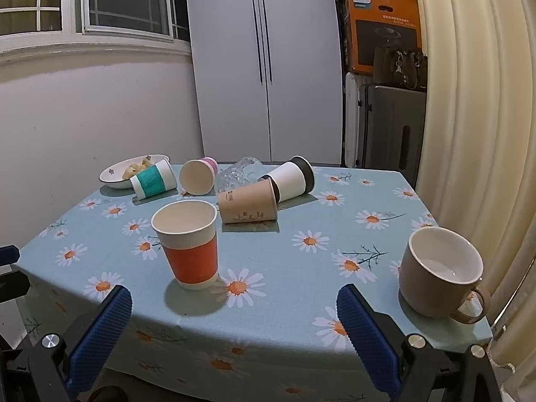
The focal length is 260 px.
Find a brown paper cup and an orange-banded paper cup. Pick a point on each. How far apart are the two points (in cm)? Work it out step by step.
Brown paper cup: at (250, 203), depth ≈ 39.0 cm
Orange-banded paper cup: at (183, 246), depth ≈ 26.0 cm
Difference in the image plane ≈ 9.4 cm
Depth difference = 39.0 − 26.0 = 13.0 cm
Straight-line distance = √(difference in the image plane² + depth difference²) = √(9.4² + 13.0²) = 16.0 cm
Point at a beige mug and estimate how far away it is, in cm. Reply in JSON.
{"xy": [442, 267], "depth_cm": 24.1}
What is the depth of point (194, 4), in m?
1.310
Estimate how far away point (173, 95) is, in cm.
143.9
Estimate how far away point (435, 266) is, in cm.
24.7
